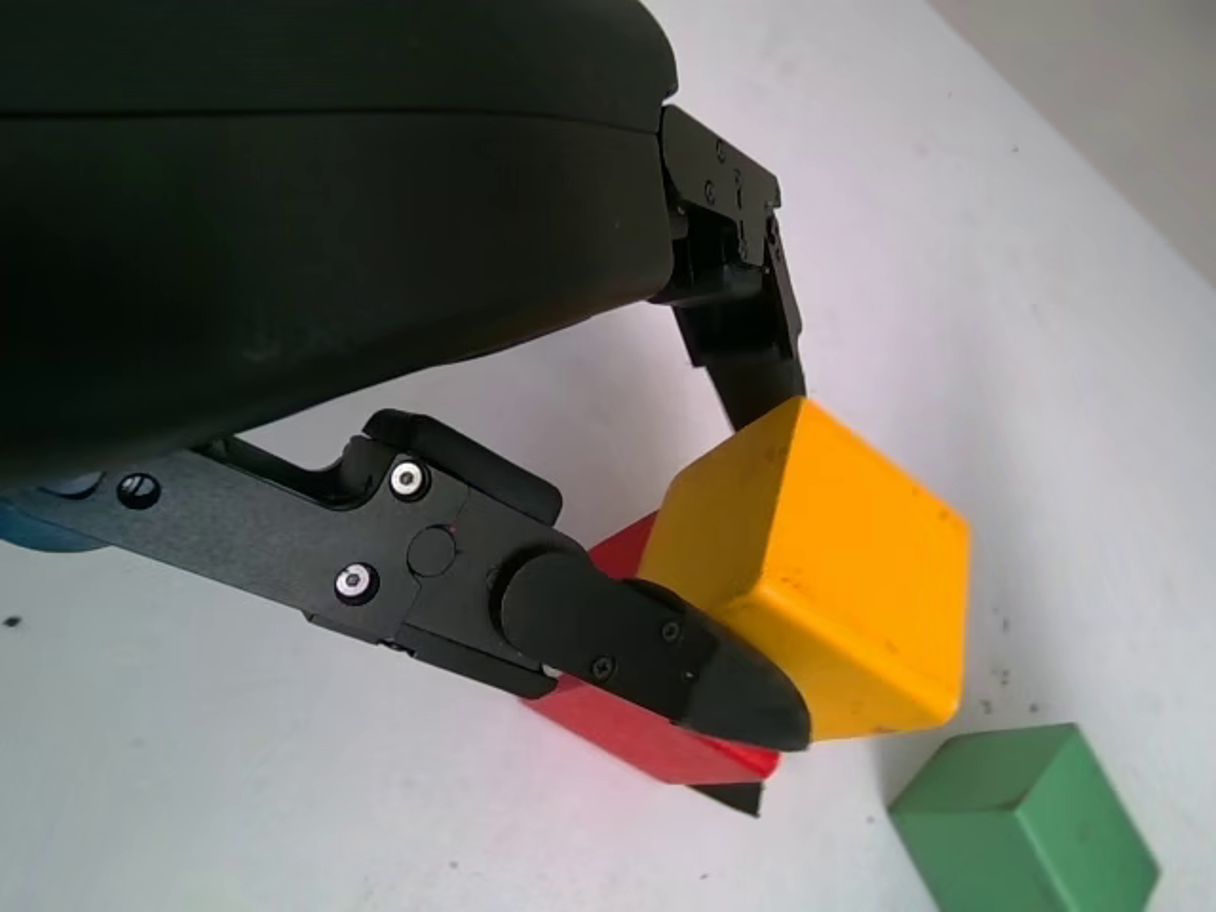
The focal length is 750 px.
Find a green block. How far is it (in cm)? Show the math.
Location: (1011, 821)
Edge pixels: (893, 818), (1129, 818)
Size in pixels = 1129 - 893 = 236 px
Physical size ≈ 6.5 cm
Depth = focal length · physical size / size in pixels = 750 · 6.5 / 236 = 20.7 cm
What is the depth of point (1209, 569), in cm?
39.9
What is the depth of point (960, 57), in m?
0.494
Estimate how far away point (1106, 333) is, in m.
0.444
